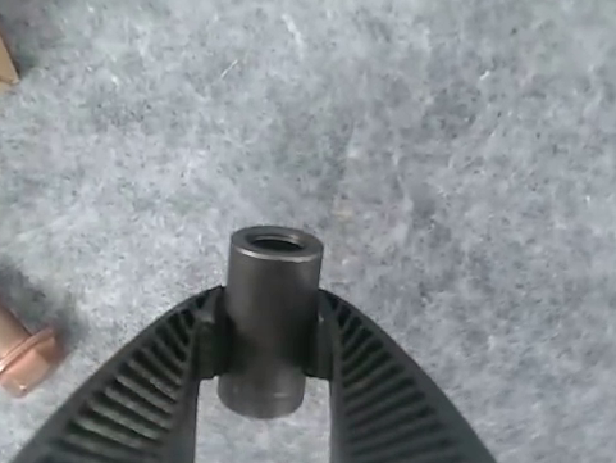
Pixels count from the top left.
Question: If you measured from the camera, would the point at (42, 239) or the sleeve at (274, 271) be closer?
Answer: The sleeve at (274, 271) is nearer the lens.

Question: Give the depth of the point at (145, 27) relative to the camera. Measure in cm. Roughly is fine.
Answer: The camera is 14 cm from the point at (145, 27).

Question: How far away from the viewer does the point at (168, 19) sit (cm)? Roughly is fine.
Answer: The depth is 14 cm.

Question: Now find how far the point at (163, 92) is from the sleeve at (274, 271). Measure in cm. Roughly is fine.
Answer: Around 6 cm.

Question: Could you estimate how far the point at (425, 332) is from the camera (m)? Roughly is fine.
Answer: 0.16 m or so.

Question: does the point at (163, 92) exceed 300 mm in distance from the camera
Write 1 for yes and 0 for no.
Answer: 0

